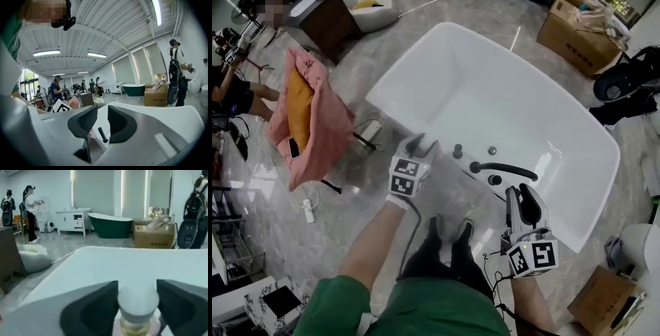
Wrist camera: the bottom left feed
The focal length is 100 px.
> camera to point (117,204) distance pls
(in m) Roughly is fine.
2.99
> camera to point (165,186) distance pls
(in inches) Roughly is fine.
93
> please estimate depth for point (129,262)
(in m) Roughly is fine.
0.89
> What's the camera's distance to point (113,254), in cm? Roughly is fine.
93
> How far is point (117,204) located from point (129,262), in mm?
2659
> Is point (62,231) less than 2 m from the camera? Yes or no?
no
